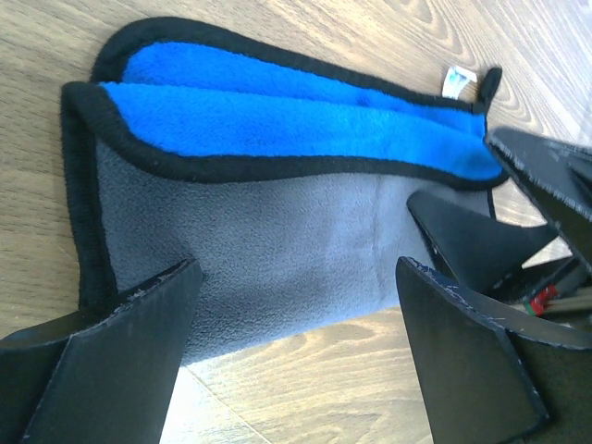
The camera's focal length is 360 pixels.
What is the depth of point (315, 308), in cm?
18.3
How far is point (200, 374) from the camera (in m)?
0.16
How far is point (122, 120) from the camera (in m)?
0.12
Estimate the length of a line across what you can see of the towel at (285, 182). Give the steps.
Actual size: about 13.5 cm
Edge pixels: (279, 48), (292, 334)
Size in the image = sqrt((292 - 279)^2 + (334 - 48)^2) = 286 px
